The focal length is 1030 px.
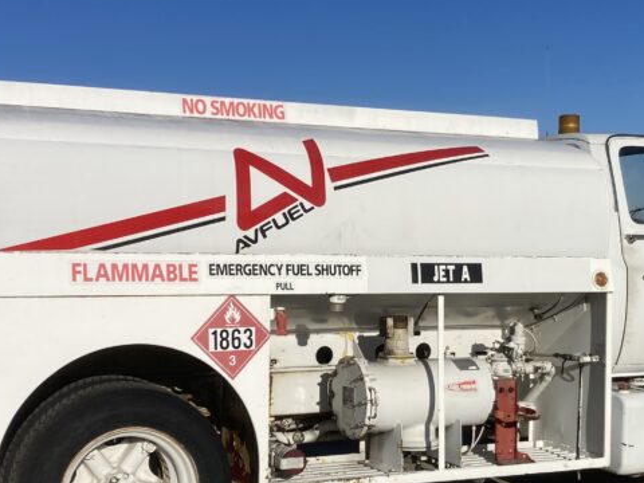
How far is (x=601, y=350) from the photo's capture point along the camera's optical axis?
6.76 m

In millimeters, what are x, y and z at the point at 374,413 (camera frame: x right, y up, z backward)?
(319, -1037, -6127)

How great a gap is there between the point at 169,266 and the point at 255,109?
1263 millimetres

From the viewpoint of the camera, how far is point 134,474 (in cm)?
539

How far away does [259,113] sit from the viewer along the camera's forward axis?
6188 millimetres

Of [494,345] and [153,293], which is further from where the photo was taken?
[494,345]

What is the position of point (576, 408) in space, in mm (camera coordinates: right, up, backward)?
(1743, -1145, -6952)

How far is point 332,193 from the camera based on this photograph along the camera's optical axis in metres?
5.88

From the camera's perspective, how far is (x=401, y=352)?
6.50 m

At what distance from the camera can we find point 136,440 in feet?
17.6

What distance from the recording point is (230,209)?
5.59m

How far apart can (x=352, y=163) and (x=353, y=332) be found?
4.30 feet

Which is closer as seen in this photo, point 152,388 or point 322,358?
point 152,388

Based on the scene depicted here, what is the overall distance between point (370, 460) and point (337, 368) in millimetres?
651

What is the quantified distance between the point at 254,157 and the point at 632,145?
2.91 m

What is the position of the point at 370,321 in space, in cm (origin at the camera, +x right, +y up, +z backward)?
(32, -53, -674)

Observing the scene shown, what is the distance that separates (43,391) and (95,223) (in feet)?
3.23

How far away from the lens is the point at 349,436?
6277mm

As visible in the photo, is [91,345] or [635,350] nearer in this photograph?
[91,345]

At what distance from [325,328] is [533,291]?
4.41 feet

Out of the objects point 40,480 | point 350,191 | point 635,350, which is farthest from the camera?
point 635,350

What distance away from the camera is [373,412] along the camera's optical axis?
6.12 meters

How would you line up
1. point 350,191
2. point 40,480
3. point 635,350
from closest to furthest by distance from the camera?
point 40,480, point 350,191, point 635,350
